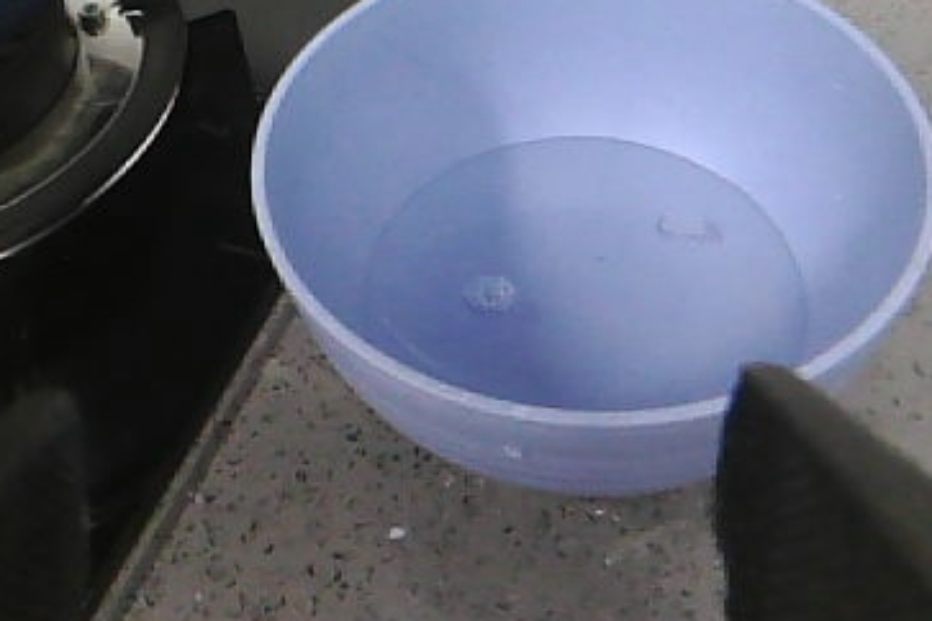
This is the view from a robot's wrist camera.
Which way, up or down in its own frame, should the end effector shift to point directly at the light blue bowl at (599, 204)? down
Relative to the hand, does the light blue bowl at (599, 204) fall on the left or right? right
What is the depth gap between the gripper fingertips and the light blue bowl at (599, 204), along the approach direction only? 0.208 m
